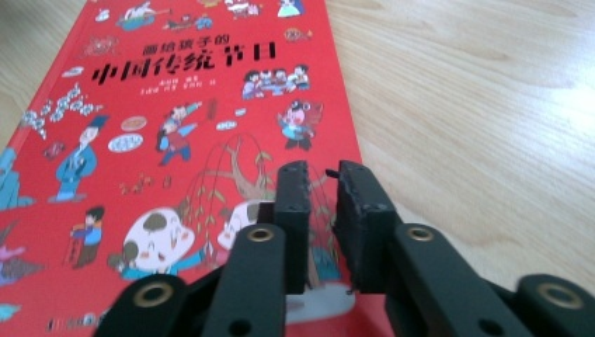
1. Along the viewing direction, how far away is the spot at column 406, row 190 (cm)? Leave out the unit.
13.2
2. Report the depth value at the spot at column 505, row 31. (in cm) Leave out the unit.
18.0
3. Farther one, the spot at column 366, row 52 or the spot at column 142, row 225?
spot at column 366, row 52
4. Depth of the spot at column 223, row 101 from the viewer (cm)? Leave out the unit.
15.6
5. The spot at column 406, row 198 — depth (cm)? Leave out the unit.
13.0
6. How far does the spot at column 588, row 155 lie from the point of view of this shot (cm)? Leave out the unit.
13.2
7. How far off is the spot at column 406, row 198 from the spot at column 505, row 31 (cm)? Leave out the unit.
13.2
